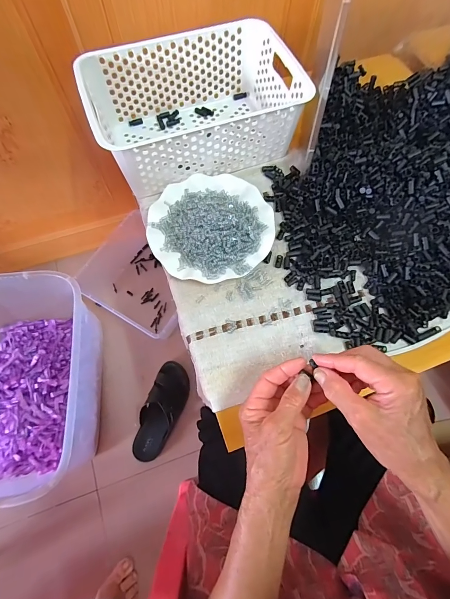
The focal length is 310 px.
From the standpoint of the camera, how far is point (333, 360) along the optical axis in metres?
0.312

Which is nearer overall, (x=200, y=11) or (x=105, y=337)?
(x=200, y=11)

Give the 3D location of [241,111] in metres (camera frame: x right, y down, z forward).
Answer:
(0.030, -0.348, 0.569)

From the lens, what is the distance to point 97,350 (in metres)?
0.857

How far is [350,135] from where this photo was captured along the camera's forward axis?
0.482 meters

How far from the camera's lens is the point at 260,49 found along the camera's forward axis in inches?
19.99

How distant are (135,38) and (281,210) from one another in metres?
0.404

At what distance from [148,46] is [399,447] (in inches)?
24.21

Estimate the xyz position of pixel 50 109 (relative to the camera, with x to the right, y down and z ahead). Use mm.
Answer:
(-340, -370, 600)

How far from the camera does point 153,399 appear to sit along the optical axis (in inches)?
31.74

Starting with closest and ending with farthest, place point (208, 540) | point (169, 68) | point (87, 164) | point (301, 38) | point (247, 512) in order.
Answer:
1. point (247, 512)
2. point (208, 540)
3. point (169, 68)
4. point (301, 38)
5. point (87, 164)

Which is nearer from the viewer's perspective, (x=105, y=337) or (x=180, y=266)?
(x=180, y=266)

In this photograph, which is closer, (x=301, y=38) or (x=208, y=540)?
(x=208, y=540)

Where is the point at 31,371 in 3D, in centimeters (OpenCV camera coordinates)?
(-49.3, 18.3, 78.5)

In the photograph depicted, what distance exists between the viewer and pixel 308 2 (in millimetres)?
577

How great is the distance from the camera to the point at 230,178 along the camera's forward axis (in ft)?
1.603

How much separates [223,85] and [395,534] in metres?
0.743

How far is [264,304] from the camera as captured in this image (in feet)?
1.416

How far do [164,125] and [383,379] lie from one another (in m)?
0.535

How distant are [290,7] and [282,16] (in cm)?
1.7

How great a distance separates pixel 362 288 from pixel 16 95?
2.260 ft

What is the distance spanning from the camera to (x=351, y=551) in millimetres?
352

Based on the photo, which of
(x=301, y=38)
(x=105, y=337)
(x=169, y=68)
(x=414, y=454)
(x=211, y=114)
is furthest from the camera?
(x=105, y=337)
